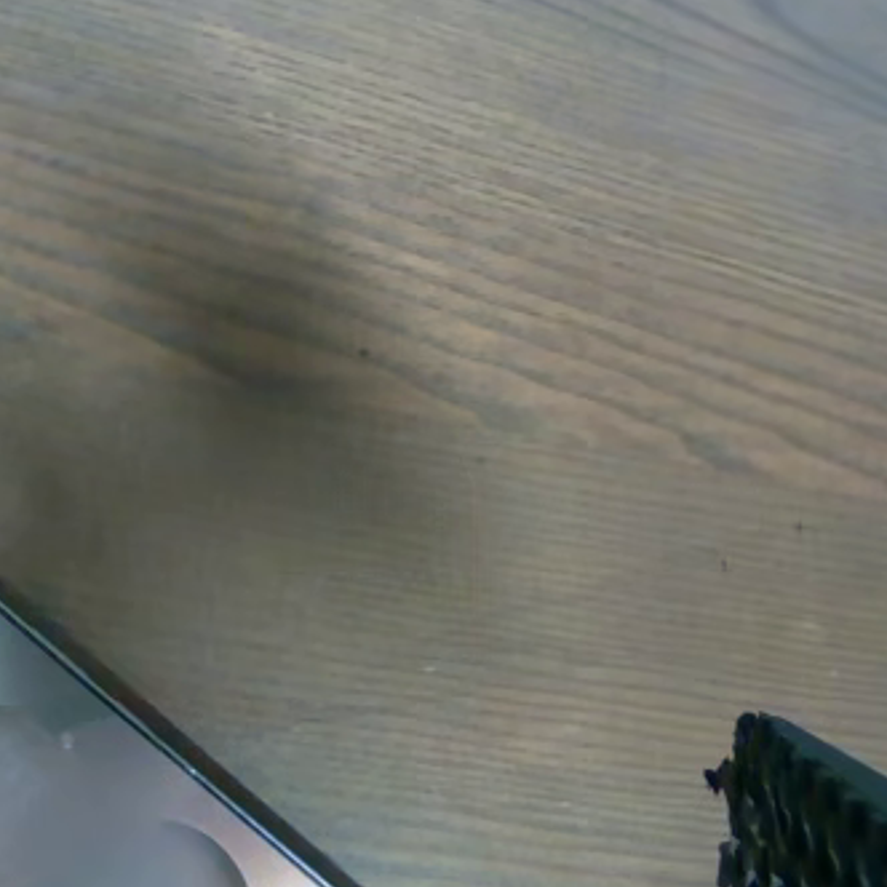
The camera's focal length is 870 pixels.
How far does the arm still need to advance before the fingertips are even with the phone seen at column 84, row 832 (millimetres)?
90 mm.

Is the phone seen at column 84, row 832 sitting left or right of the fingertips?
Left.

